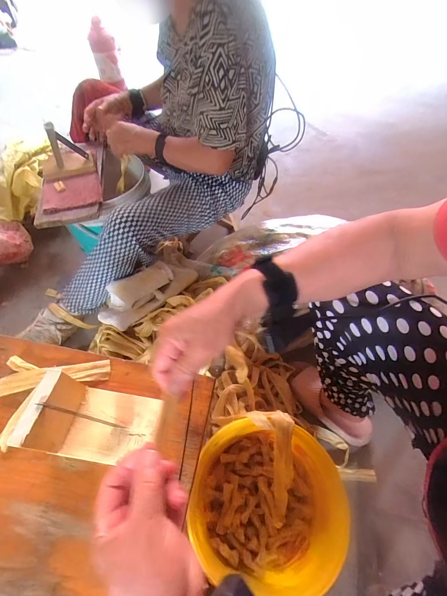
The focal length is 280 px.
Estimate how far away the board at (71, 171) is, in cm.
79.3
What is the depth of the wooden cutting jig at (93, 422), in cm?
30.8
